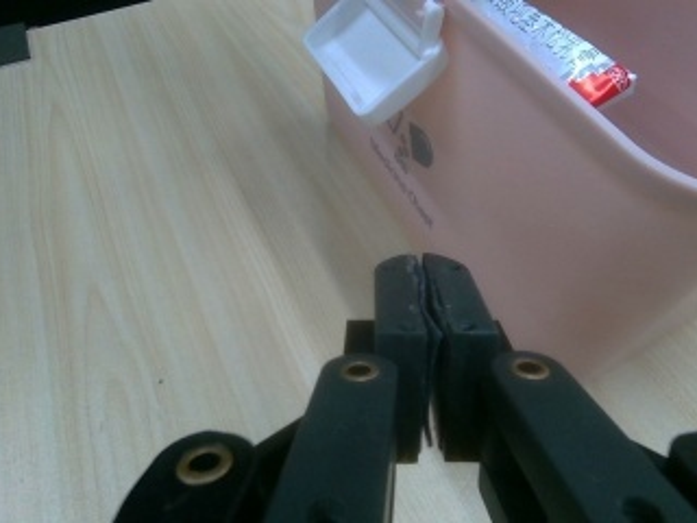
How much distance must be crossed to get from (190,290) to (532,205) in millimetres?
159

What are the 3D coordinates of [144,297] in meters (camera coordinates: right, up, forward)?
(-0.093, -0.017, 0.223)

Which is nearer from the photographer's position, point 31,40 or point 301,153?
point 301,153

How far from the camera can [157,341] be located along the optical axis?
21.1 cm

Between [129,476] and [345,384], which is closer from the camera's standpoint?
[345,384]

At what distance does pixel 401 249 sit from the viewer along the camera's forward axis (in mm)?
234

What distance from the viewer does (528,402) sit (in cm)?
6.1

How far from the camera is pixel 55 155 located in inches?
10.79

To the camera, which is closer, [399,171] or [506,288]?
[506,288]

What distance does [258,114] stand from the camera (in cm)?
28.7

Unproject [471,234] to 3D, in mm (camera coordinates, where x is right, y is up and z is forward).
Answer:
(45, 10, 170)

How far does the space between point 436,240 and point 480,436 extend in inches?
5.25

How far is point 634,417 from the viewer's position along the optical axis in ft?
0.61

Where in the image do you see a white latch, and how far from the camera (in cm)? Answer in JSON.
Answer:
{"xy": [377, 55], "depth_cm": 14.4}

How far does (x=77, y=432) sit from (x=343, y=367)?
0.549 feet

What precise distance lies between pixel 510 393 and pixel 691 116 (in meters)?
0.24

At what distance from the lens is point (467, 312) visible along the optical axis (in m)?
0.08

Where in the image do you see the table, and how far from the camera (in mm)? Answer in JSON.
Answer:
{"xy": [131, 219], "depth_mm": 248}

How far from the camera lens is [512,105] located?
115mm
